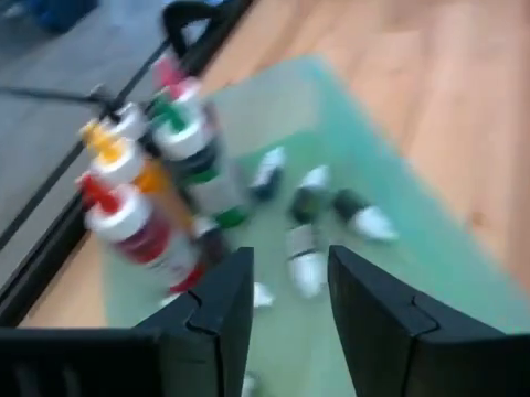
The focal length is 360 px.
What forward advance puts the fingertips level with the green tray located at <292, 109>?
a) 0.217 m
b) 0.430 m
a
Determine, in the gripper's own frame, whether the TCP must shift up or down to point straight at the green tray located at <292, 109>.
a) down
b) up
b
